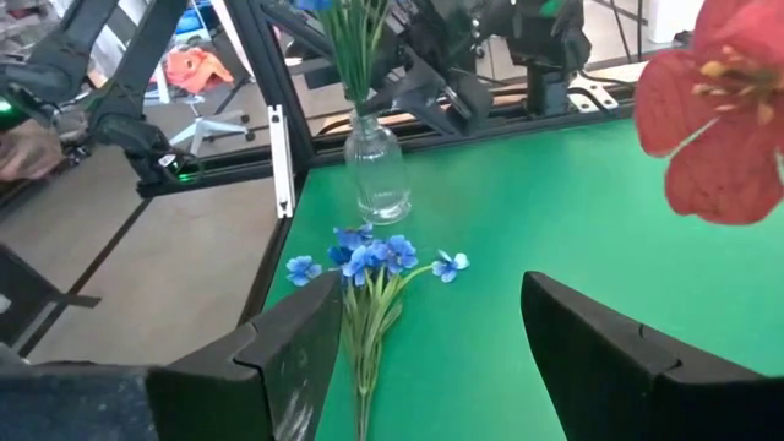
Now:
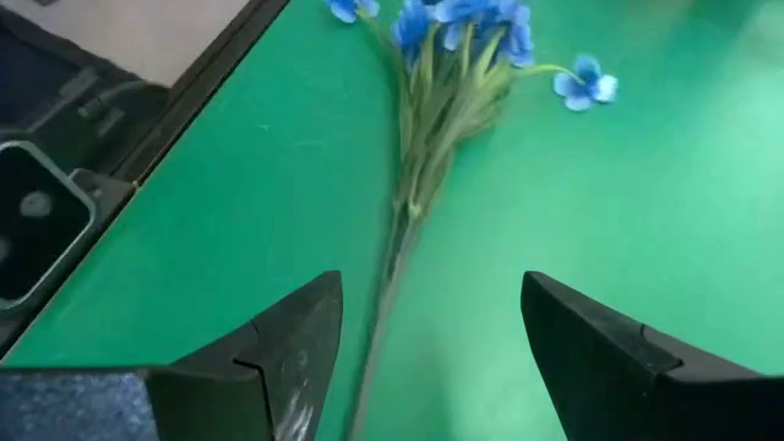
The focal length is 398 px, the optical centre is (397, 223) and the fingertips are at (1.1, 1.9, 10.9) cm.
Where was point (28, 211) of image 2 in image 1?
out of view
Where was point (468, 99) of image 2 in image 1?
[376, 311]
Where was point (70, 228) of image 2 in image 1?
out of view
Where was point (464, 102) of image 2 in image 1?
[373, 313]
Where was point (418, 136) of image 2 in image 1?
[356, 343]
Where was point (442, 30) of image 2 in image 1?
[353, 278]
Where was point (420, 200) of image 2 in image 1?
[366, 383]
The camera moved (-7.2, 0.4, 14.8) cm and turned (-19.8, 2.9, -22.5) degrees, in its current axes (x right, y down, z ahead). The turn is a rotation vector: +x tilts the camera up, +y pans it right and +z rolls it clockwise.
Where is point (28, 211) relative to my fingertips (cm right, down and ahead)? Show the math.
Same point in image 1: out of view, so can't triangulate
Depth by eye: about 12.6 cm
Right of the camera: about -11.9 cm
Down from the camera: about -0.4 cm
Offset = (right, down, depth) - fingertips = (-11.9, -0.4, 12.6) - (1.1, 1.9, 10.9) = (-13.0, -2.3, 1.7) cm
Would closing now pinch that exact spot? no
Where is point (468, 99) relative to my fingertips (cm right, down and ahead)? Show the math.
Same point in image 1: (376, 311)
Lens distortion: small
With the camera's turn undone = (376, 311) rotated by (19.8, -2.9, 22.5) degrees = (351, 157)
Parallax in x = 351 - 468 = -117 px
Pixels from centre = 351 - 397 = -46 px
Depth = (focal length * move right - pixels from centre * move ahead) / parallax = (398 * (-7.2) - (-46) * 14.8) / (-117) = (-2865.6 - (-680.8)) / (-117) = -2184.8 / (-117) = 18.7 cm
Right of the camera = (x - centre x) * depth / focal length = (468 - 397) * 18.7 / 398 = 3.3 cm
Down from the camera = (y - centre y) * depth / focal length = (99 - 223) * 18.7 / 398 = -5.8 cm
Offset = (right, down, depth) - fingertips = (3.3, -5.8, 18.7) - (1.1, 1.9, 10.9) = (2.2, -7.7, 7.8) cm
Would closing now pinch that exact spot? no
